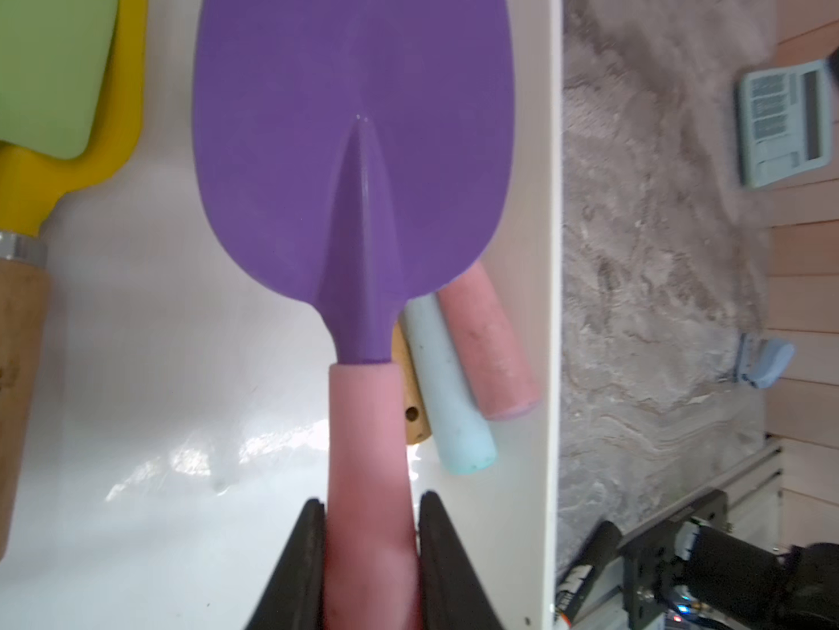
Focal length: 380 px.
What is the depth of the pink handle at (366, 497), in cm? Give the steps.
True span: about 1.7 cm
Endpoints: (328, 498), (411, 496)
Span in pixels = sqrt((411 - 328)^2 + (498 - 496)^2) = 83 px
Distance = focal length * true span / span in pixels = 380 * 1.7 / 83 = 7.8 cm
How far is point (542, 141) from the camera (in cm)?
15.9
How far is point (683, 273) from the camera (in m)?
0.371
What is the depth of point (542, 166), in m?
0.159
